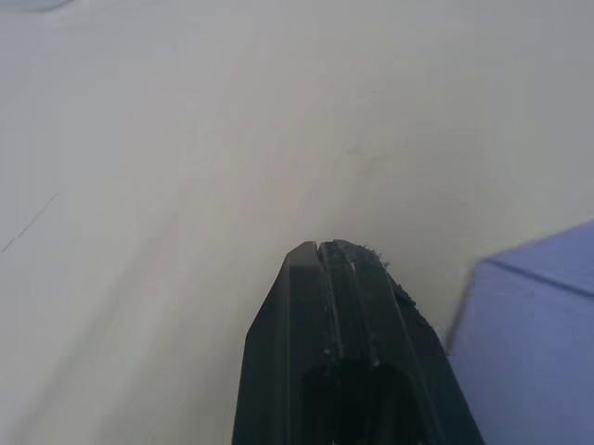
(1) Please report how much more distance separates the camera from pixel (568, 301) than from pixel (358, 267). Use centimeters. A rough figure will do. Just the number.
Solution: 2
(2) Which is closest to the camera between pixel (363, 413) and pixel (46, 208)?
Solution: pixel (363, 413)
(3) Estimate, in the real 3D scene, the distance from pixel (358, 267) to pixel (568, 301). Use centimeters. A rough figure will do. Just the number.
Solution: 6
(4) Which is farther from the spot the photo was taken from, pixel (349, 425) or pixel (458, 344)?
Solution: pixel (458, 344)
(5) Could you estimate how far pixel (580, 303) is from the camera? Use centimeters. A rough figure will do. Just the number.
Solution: 9
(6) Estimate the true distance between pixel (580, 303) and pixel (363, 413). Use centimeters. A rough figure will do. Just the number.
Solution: 7
